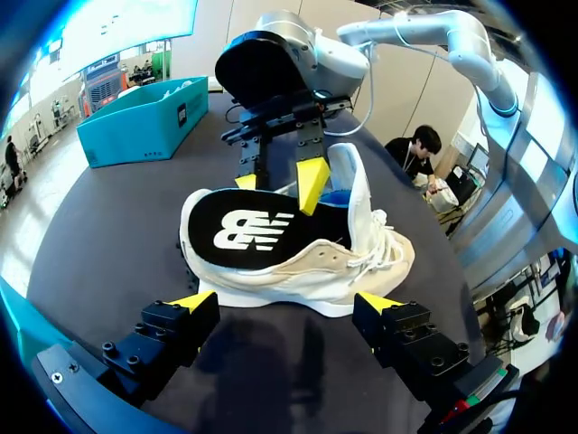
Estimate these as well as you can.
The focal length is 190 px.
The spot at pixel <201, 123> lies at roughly 49.5 centimeters from the camera.
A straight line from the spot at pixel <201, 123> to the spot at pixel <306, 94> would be 48.8 centimeters long.
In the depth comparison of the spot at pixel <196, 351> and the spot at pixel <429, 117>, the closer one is the spot at pixel <196, 351>.
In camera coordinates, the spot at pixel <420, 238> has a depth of 32.2 centimeters.
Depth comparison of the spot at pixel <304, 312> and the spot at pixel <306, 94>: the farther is the spot at pixel <304, 312>.
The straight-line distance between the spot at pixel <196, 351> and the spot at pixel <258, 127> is 18.3 centimeters.
